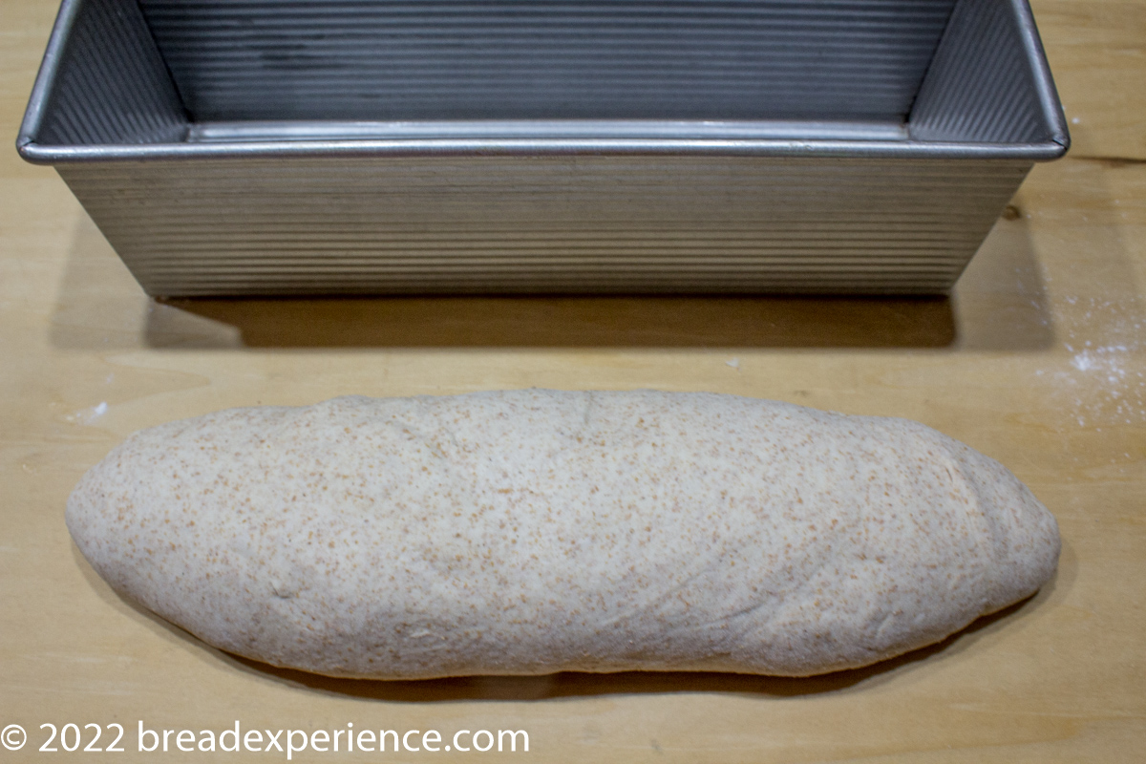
Tell me the distance from the viewpoint to the raw dough log. Report lengths in cm. Reply in plain English.
Close to 28.4 cm.

Which one is more in the foreground, the spot at pixel column 604, row 561 or the spot at pixel column 802, row 339? Reply in plain English.
The nearer one is the spot at pixel column 604, row 561.

Find the distance between the raw dough log at column 562, row 534 and the spot at pixel column 802, row 339. Report lengths in cm. Reply in plain English.
11.4 cm or so.

Under 50 cm from the camera, the spot at pixel column 955, row 215? (yes/no)
Yes.

How far is the spot at pixel column 146, row 498 from me, looking through this camera? Report lengths in cm. Reply in plain English.
The depth is 29.4 cm.

